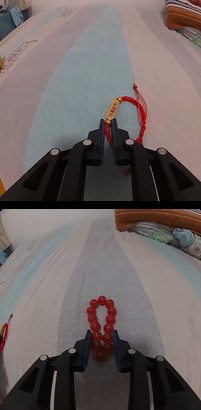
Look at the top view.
Q: Can you measure the small gold bead at (108, 122) to the striped bed sheet at (82, 62)?
A. 0.08 metres B. 0.13 metres C. 0.21 metres
A: B.
Q: Can you measure point (173, 23) to point (46, 26)?
A. 1.67 metres B. 0.37 metres C. 0.78 metres
A: C.
Q: Can you measure point (120, 120) to point (185, 46)?
A. 0.51 metres B. 0.75 metres
A: A.
Q: Can you measure point (66, 155) to point (134, 129)?
A. 0.14 metres B. 0.08 metres
A: B.
Q: Give the depth of the small gold bead at (108, 122) relative to the camera.
A. 0.18 metres B. 0.12 metres
A: B.
Q: Range to the striped bed sheet at (82, 62)?
A. 0.20 metres B. 0.27 metres C. 0.54 metres D. 0.39 metres
A: A.
Q: how much further is point (185, 46) than point (120, 120) from the cam
A. 0.12 metres B. 0.19 metres
A: B.
Q: Determine whether point (173, 23) is positioned farther from the camera than point (134, 129).
A. No B. Yes
A: B.
